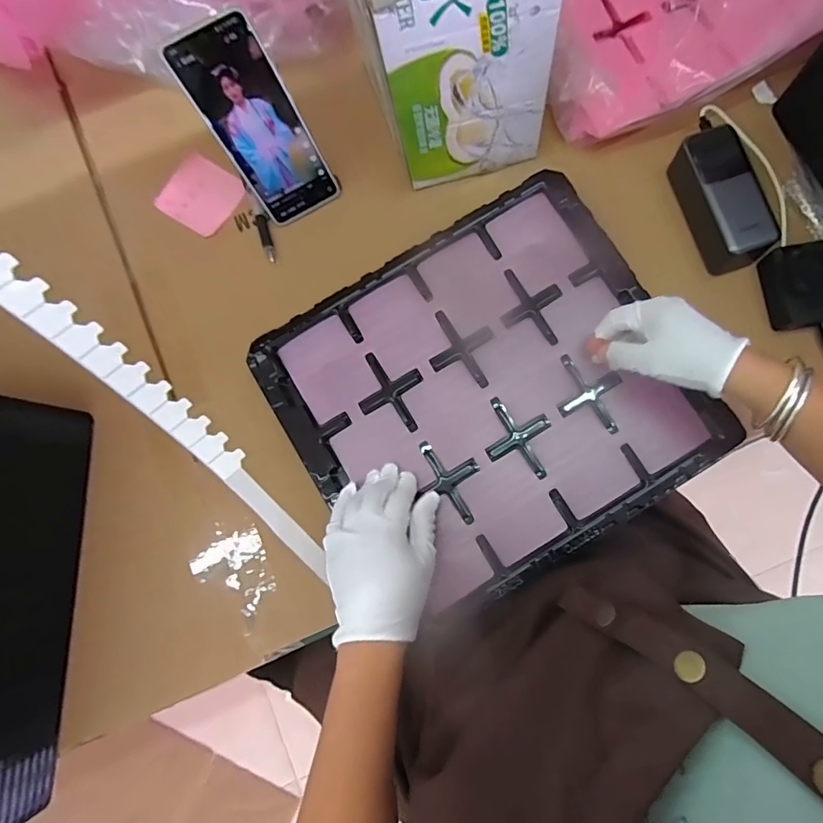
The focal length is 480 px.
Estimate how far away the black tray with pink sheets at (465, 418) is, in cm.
46.9
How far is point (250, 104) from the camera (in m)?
0.453
